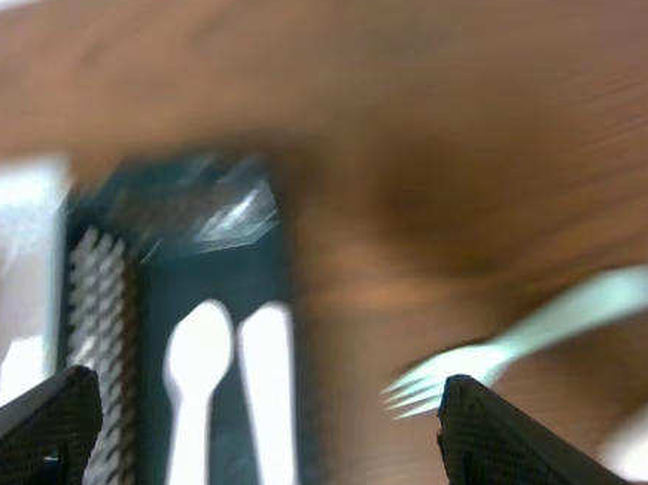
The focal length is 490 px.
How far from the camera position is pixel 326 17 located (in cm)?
37.4

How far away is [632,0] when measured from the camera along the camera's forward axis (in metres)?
0.352

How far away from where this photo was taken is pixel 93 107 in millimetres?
372

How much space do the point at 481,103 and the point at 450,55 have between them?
0.044m

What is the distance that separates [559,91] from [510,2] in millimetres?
79

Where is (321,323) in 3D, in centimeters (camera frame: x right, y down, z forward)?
(-0.3, 5.2, 31.1)

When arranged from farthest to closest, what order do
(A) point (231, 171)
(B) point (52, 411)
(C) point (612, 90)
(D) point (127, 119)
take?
(D) point (127, 119), (C) point (612, 90), (A) point (231, 171), (B) point (52, 411)

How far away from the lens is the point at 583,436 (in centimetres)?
28.3

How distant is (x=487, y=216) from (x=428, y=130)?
0.234 feet

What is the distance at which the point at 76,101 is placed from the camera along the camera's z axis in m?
0.376

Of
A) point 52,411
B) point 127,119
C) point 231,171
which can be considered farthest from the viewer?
point 127,119

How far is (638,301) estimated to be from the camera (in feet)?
0.979

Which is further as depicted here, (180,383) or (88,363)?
(180,383)

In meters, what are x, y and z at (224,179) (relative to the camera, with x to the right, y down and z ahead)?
(-0.054, -0.034, 0.257)

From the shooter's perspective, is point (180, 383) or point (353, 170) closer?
point (180, 383)

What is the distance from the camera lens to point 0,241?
1.065 feet

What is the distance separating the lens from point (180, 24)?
0.387m

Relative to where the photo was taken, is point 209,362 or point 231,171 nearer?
point 231,171

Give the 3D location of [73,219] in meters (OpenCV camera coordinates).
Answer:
(-0.140, -0.013, 0.256)

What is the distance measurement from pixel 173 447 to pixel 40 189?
17.4cm

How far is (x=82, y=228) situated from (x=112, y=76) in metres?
0.177

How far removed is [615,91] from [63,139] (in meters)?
0.401

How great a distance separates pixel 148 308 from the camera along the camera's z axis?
1.039ft
